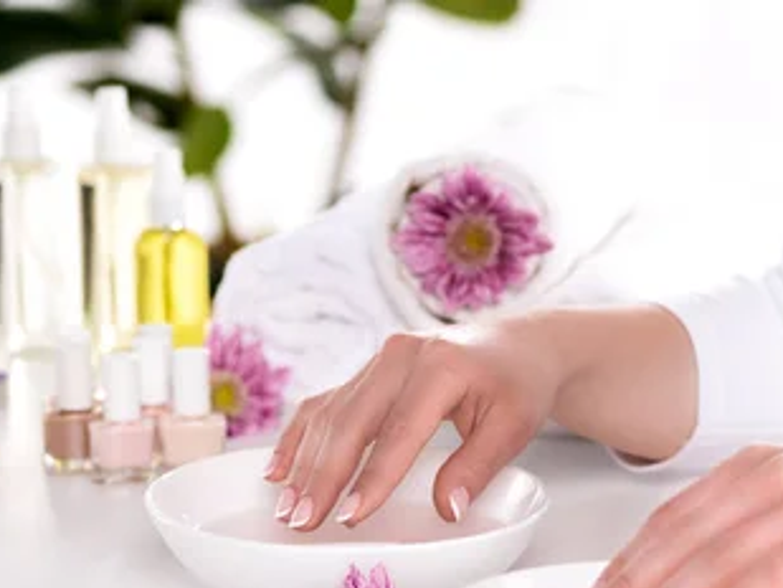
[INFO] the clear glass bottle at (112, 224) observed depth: 1.62m
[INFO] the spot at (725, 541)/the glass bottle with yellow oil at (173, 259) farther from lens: The glass bottle with yellow oil at (173, 259)
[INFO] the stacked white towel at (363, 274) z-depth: 1.60m
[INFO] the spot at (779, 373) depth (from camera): 1.50m
